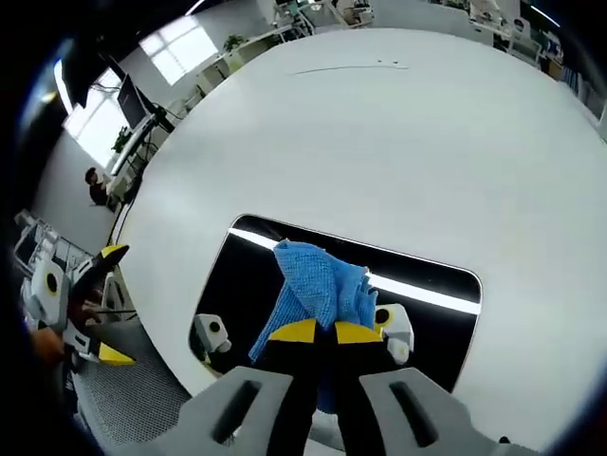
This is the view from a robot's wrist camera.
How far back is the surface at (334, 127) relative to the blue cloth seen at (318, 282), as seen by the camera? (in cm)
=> 11.2 centimetres
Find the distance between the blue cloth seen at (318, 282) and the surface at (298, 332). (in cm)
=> 3.0 centimetres
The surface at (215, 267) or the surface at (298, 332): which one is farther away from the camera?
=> the surface at (215, 267)
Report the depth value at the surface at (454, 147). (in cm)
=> 16.0 centimetres
